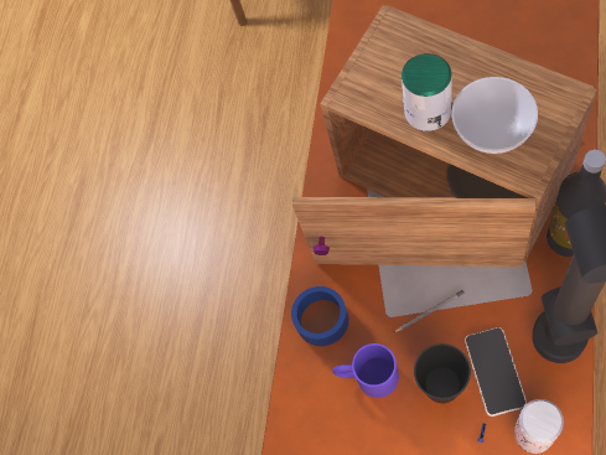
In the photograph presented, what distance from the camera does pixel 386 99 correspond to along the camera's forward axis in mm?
1348

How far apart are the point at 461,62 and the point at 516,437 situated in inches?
24.25

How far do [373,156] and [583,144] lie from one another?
0.396 metres

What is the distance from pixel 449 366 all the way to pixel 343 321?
0.195 meters

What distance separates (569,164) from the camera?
1.431 m

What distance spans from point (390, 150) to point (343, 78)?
10.07 inches

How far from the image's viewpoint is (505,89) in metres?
1.289

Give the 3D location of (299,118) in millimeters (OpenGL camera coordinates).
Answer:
(-10, 312, -2416)

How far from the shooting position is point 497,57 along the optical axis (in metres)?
1.347

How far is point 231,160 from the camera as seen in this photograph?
2.395m

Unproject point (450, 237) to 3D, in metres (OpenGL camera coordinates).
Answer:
(0.243, -0.016, -1.369)

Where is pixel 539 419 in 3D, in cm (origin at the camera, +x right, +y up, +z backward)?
(35.9, -29.2, -124.5)

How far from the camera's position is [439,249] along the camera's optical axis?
1.422m

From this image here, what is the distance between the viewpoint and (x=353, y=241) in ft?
4.647

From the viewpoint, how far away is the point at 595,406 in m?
1.967

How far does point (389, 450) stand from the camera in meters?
1.382
